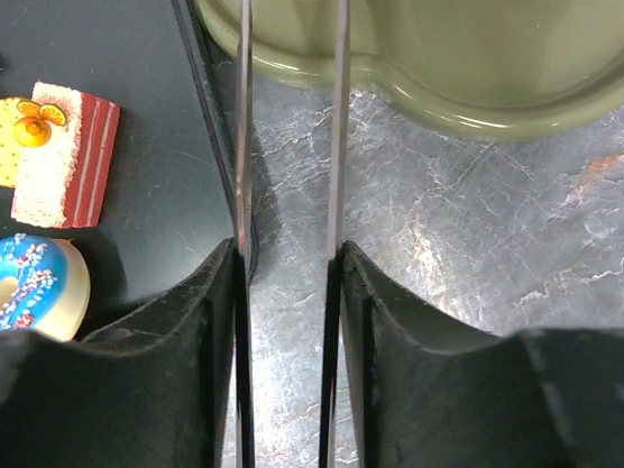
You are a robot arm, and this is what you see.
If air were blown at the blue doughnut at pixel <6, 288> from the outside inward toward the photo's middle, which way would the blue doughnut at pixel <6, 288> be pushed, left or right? right
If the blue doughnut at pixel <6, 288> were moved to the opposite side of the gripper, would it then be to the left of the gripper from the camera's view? no
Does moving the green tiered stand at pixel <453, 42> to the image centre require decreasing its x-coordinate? yes
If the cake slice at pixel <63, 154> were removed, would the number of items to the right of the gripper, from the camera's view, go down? no
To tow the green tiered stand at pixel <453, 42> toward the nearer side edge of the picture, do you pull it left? no
